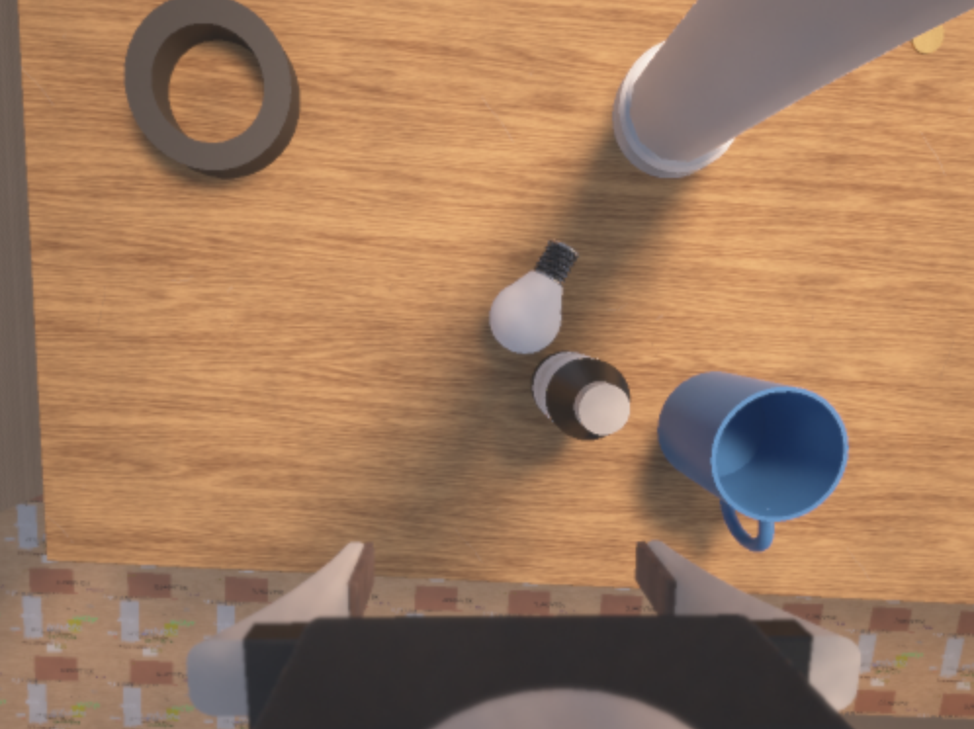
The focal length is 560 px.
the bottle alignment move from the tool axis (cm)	right by 6, up by 1
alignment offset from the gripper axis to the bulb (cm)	right by 4, up by 7
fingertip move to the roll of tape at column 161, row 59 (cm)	left by 22, up by 24, forward by 28
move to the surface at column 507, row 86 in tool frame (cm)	right by 2, up by 23, forward by 30
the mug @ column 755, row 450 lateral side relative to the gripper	right
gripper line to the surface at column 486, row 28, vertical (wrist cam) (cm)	up by 27
